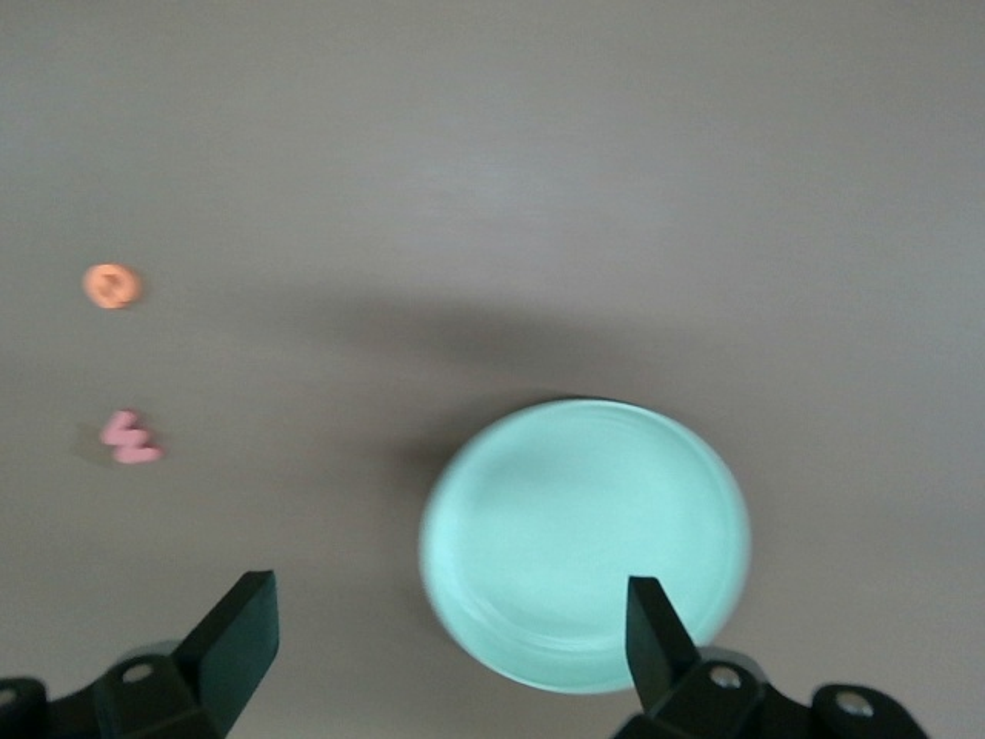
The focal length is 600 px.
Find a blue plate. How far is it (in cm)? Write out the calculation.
Position in the image: (576, 496)
Opposite edges: (442, 623), (723, 463)
Apparent span = sqrt((723 - 442)^2 + (623 - 463)^2) = 323 px
Physical span ≈ 20.1 cm
Distance from the camera = focal length * physical span / apparent span = 600 * 20.1 / 323 = 37.3 cm
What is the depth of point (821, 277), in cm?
36.1
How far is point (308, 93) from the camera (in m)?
0.342
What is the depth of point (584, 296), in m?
0.364
